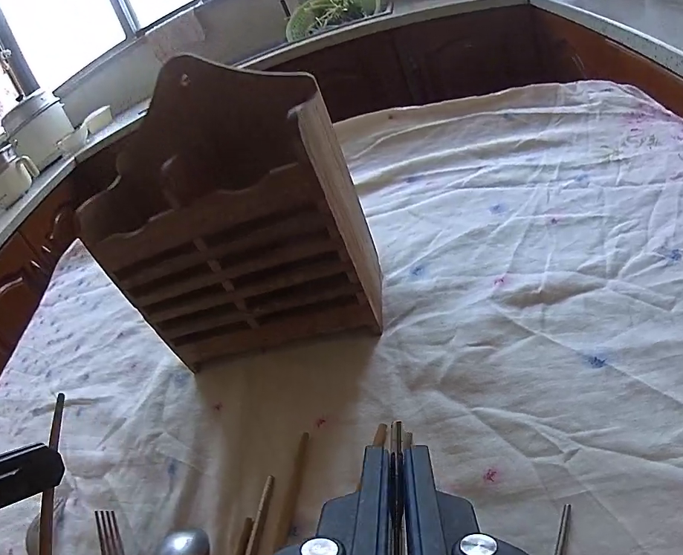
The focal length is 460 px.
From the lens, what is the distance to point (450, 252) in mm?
300

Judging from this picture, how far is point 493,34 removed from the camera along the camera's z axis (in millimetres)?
988

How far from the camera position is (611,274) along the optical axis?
23.5 centimetres

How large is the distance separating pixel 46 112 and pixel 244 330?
5.776 ft

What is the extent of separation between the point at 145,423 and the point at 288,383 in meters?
0.11

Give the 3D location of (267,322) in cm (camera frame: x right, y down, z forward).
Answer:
(-4.5, 2.6, 27.2)

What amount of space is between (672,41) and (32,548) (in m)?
0.79

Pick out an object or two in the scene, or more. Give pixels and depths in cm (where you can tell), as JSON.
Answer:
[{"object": "spoon", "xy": [182, 552], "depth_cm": 19.5}, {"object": "thin metal chopstick", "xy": [397, 437]}, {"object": "fork", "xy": [111, 544], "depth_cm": 21.3}, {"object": "holder", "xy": [247, 247], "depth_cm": 23.7}]

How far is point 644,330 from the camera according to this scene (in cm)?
19.8

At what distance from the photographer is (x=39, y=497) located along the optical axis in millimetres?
266

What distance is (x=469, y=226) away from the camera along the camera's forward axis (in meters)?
0.32

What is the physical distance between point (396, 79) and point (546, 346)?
1045mm

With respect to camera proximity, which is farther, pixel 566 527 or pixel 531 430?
pixel 531 430

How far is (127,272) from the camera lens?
0.25m

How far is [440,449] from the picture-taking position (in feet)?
0.65

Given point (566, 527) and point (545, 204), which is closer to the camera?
point (566, 527)

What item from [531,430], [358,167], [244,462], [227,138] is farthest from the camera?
[358,167]

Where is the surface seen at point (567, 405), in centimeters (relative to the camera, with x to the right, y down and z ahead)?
(10.4, 5.7, 18.8)
